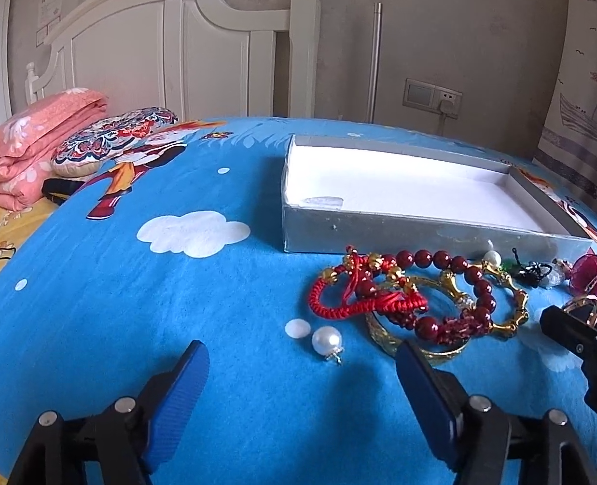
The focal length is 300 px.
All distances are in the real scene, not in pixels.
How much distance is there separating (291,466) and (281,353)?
5.3cm

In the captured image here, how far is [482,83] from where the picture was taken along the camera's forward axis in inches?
26.32

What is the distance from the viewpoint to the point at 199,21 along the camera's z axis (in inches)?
28.20

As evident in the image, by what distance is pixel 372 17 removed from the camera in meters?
0.607

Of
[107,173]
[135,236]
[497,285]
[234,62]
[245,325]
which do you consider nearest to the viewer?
[245,325]

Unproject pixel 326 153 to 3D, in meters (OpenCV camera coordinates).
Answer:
(0.031, -0.099, 0.321)

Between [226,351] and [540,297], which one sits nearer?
[226,351]

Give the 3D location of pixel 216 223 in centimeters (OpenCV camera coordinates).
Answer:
(-6.1, -1.5, 22.0)

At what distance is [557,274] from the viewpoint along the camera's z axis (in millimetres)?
167

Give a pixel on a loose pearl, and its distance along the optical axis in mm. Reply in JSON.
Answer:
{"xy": [327, 339], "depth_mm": 126}

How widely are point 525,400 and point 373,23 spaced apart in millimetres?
840

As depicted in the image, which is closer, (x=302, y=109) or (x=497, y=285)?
(x=497, y=285)

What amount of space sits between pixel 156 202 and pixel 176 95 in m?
0.837

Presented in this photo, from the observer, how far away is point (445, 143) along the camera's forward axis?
0.489m

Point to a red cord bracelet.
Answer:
(353, 301)

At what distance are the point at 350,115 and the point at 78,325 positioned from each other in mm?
878

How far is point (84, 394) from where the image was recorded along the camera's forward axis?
0.100 metres

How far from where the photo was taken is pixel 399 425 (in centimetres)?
10.0

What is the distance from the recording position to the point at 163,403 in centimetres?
6.8
